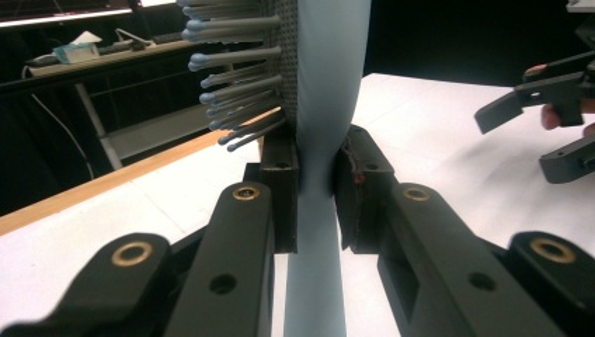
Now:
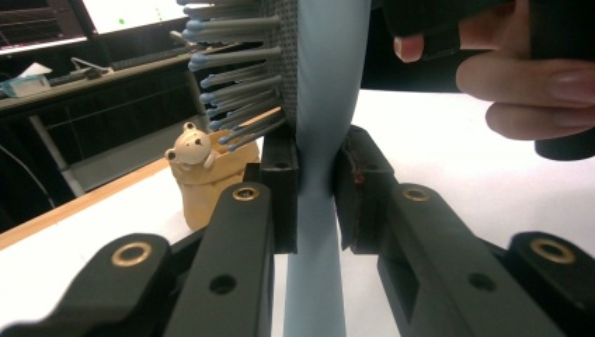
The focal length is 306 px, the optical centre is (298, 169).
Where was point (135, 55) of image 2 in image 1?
[174, 30]
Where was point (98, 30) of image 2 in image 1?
[143, 3]
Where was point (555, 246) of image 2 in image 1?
on the gripper
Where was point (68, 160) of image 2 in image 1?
[106, 128]
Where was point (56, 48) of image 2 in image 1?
[103, 18]
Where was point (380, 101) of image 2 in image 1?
[436, 90]
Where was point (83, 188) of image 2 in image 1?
[118, 157]
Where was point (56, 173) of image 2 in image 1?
[96, 140]
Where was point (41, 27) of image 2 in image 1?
out of view
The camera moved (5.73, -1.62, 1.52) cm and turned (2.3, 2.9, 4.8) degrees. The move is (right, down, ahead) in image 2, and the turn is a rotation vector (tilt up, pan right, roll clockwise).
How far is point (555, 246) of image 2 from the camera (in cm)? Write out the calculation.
In image 1: it moves with the camera, so can't triangulate
Depth ≈ 6.2 cm
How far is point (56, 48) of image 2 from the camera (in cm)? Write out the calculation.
In image 1: (103, 18)
Lens distortion: small
Corrected for the turn = (103, 18) rotated by (-2.3, -2.9, -4.8) degrees = (72, 46)
Parallax in x = 72 − 56 = 16 px
Pixels from centre = 72 − 298 = -226 px
Depth = (focal length × move right − pixels from centre × move ahead) / parallax = (306 × 5.73 − (-226) × 1.52) / 16 = (1753.38 − (-343.52)) / 16 = 2096.9 / 16 = 131.1 cm
